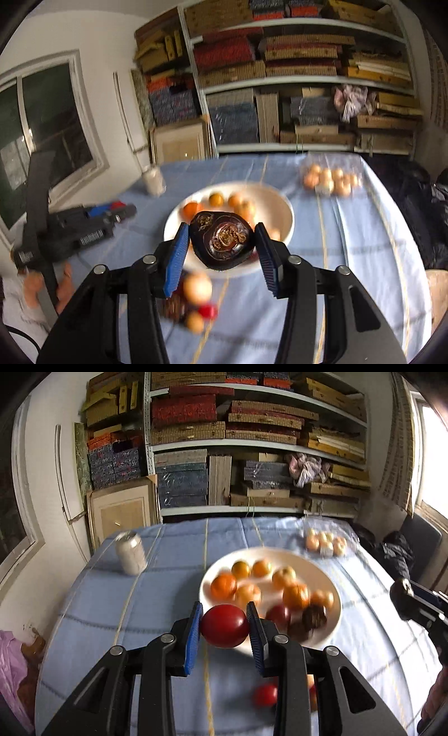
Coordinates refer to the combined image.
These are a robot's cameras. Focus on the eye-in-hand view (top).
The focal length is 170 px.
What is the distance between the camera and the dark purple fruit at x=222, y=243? approximately 0.111 metres
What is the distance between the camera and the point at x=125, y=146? approximately 1.403 metres
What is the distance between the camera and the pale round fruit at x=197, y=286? approximately 0.209 metres
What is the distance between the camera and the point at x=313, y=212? approximately 0.336 metres
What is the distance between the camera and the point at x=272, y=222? approximately 0.332 metres
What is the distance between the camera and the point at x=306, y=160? approximately 0.432 metres
